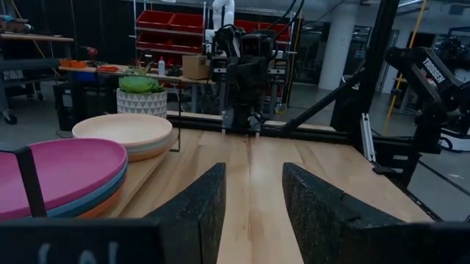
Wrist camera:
tool tip to the magenta plate located at (78,162) along axis (cm) = 21
left-right and up-down from the gripper axis to the wooden board located at (258,237) (cm; positive means right and up) = (2, -21)
the magenta plate located at (78,162) horizontal side vs hand = left
